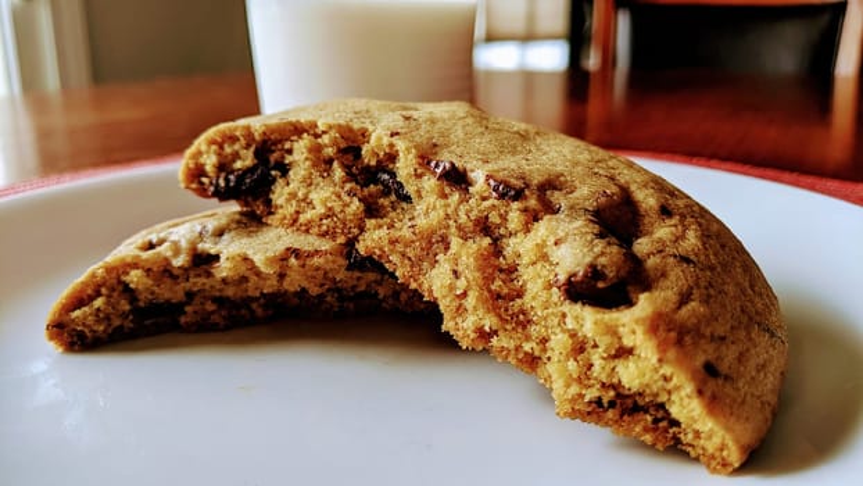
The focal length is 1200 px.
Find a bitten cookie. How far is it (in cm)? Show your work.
Position in the image: (530, 258)
Endpoints: (218, 125), (780, 379)
Apparent size = √((780 - 218)² + (379 - 125)²) = 617 px
True size ≈ 8.3 cm
Depth = focal length · true size / apparent size = 1200 · 8.3 / 617 = 16.1 cm
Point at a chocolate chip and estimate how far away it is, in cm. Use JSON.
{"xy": [595, 289], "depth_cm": 14.8}
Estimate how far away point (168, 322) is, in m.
0.183
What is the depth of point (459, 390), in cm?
16.4
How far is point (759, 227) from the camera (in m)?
0.202
